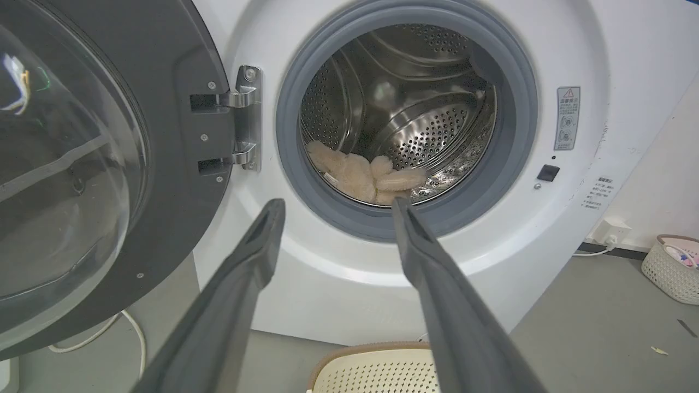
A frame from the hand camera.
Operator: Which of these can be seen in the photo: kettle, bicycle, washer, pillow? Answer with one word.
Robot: Washer
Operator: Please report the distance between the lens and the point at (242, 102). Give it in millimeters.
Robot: 317 millimeters.
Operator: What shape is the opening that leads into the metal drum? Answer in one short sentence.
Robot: The opening is round.
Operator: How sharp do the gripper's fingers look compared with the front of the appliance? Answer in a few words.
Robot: The fingers look blurrier.
